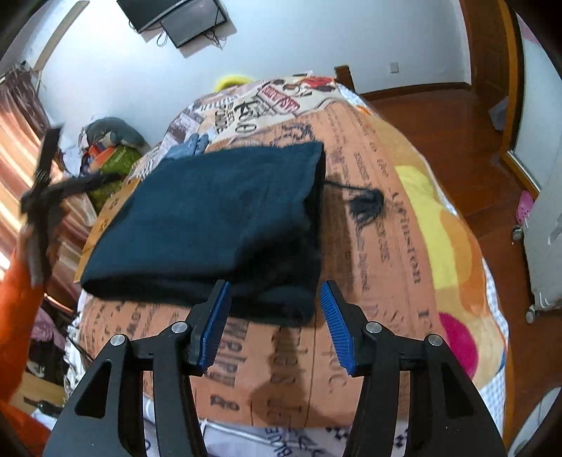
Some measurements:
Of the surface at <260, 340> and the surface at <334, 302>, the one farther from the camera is the surface at <260, 340>.
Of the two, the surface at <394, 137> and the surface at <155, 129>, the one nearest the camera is the surface at <394, 137>.
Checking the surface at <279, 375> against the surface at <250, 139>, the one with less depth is the surface at <279, 375>.
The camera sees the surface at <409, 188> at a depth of 0.231 meters.
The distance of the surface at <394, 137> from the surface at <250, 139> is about 0.275 meters.
